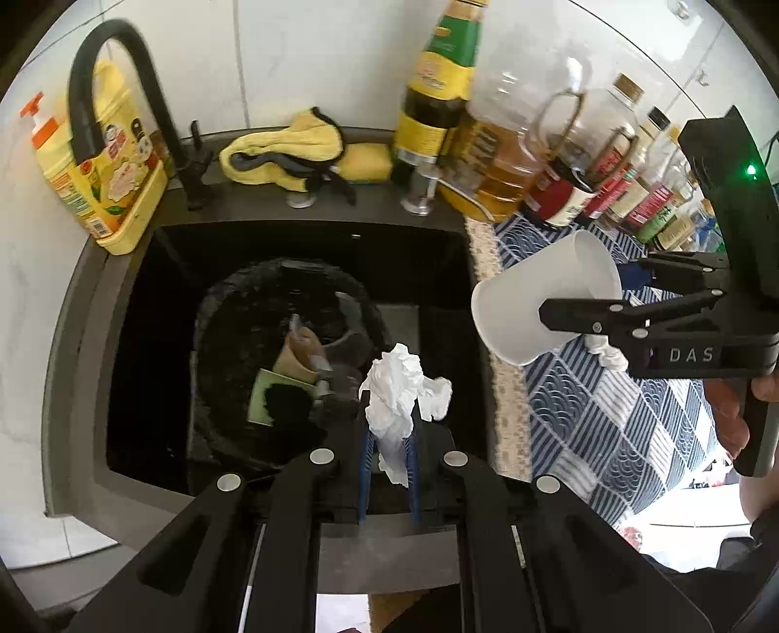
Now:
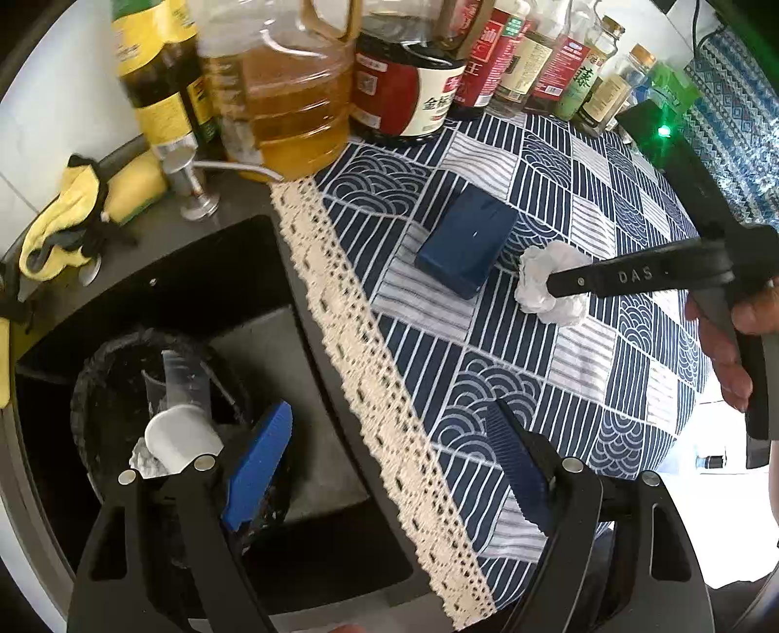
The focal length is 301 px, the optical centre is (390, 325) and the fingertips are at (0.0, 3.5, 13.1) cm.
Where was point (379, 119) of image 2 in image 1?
[539, 206]
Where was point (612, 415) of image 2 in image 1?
[626, 443]
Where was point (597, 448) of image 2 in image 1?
[613, 460]
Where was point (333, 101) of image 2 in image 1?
[523, 188]
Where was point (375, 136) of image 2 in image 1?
[530, 215]
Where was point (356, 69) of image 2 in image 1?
[542, 173]
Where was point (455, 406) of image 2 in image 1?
[544, 388]
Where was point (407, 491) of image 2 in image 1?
[508, 429]
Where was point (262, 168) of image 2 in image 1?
[482, 207]
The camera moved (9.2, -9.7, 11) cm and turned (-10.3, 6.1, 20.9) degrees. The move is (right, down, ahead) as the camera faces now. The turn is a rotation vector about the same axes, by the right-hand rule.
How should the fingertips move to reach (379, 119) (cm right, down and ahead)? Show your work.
In image 1: (539, 206)
Lens distortion: too large to triangulate
Depth by eye ≈ 21.6 cm
Right of the camera ≈ -1.0 cm
Down from the camera ≈ -17.9 cm
Offset = (right, down, depth) − fingertips = (-1.0, -17.9, 21.6) − (0.0, 3.5, 13.1) = (-1.0, -21.4, 8.5) cm
Would closing now pinch that exact spot? no
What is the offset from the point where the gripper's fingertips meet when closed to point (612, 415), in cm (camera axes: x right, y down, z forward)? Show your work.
In image 1: (626, 443)
Lens distortion: too large to triangulate
Depth by eye ≈ 21.3 cm
Right of the camera ≈ 20.5 cm
Down from the camera ≈ 8.3 cm
Offset = (right, down, depth) − fingertips = (20.5, 8.3, 21.3) − (0.0, 3.5, 13.1) = (20.5, 4.8, 8.2) cm
Would closing now pinch that exact spot? no
